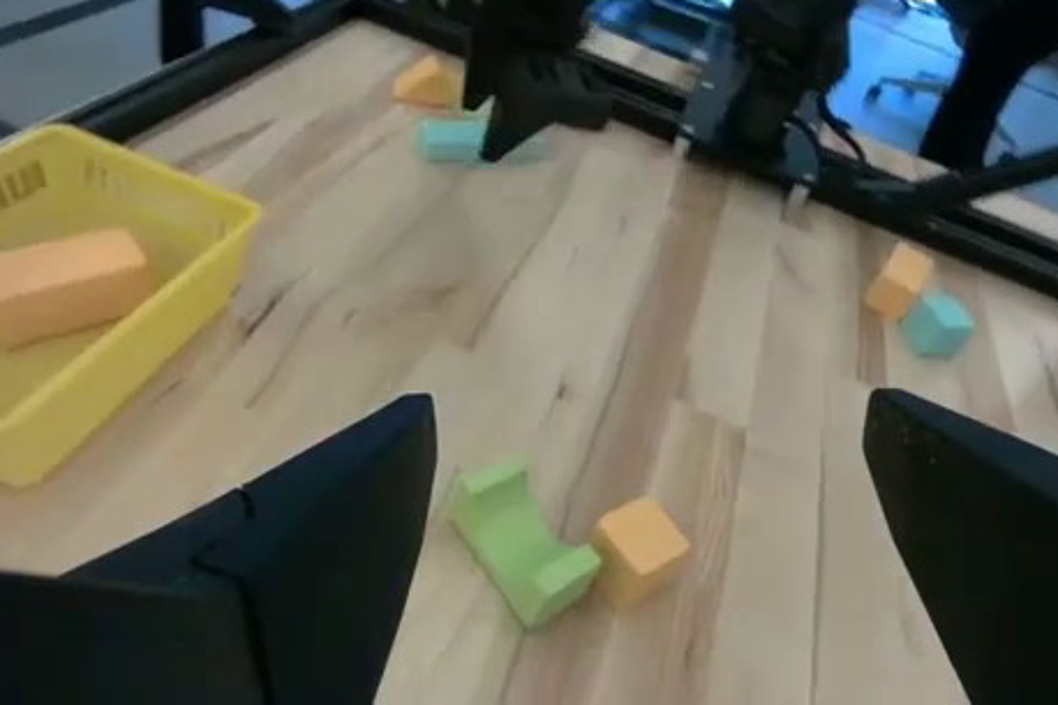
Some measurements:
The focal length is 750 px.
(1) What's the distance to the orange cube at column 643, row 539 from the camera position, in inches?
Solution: It's roughly 12 in from the lens.
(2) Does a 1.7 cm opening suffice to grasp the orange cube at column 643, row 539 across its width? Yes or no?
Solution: no
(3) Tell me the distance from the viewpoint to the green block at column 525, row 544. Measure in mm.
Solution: Around 306 mm.
